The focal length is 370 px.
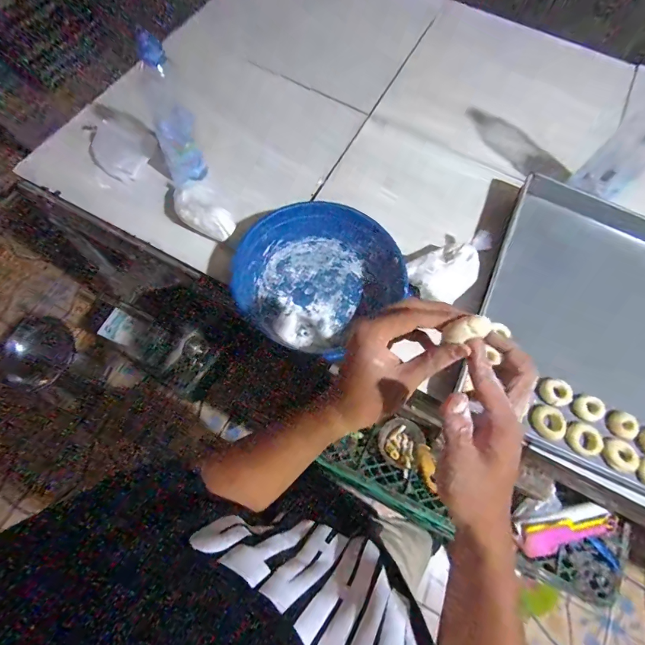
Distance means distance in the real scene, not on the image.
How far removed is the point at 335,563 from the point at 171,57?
0.663 m

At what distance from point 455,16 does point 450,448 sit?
2.326ft

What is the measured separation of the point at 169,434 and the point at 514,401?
344 mm

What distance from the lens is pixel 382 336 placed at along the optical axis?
322 mm

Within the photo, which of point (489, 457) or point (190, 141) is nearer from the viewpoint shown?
point (489, 457)

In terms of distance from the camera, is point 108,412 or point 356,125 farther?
point 356,125

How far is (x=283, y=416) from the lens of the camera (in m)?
0.472

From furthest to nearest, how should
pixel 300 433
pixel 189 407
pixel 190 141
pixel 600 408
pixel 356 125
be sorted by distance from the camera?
1. pixel 356 125
2. pixel 190 141
3. pixel 600 408
4. pixel 300 433
5. pixel 189 407

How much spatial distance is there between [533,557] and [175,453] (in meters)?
0.647

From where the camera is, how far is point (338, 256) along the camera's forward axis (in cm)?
65.0

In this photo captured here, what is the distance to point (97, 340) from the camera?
0.330 meters

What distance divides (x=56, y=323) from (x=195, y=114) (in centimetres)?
45.4

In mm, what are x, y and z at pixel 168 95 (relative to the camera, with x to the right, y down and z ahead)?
(-233, -344, 554)

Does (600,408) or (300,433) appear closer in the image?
(300,433)

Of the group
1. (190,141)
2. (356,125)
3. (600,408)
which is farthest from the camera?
(356,125)

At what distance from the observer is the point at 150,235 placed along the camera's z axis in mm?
777

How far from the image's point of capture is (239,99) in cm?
60.3

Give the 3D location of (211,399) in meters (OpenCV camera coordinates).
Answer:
(-0.132, 0.092, 0.437)

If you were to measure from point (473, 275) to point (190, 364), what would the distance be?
0.470 meters

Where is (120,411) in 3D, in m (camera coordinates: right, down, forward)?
(-0.193, 0.085, 0.348)

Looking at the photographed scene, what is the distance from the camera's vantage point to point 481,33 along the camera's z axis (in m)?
0.629

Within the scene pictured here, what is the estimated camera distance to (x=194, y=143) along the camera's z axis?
628mm

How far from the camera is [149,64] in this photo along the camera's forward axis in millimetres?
502
